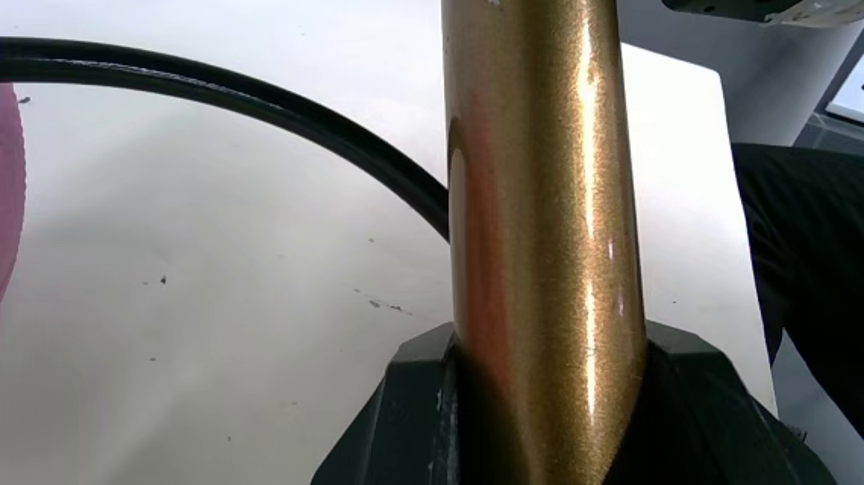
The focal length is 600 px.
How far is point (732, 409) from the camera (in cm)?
6.3
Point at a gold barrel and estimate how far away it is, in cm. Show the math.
Pixel: (550, 331)
Opposite edges: (454, 279), (639, 272)
Apparent size = √((639 - 454)² + (279 - 272)²) = 185 px
Actual size ≈ 2.4 cm
Distance from the camera = focal length · actual size / apparent size = 600 · 2.4 / 185 = 7.8 cm
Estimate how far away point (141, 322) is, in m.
0.20
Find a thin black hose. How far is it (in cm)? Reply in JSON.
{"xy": [28, 59], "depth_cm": 12.0}
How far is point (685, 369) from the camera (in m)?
0.07
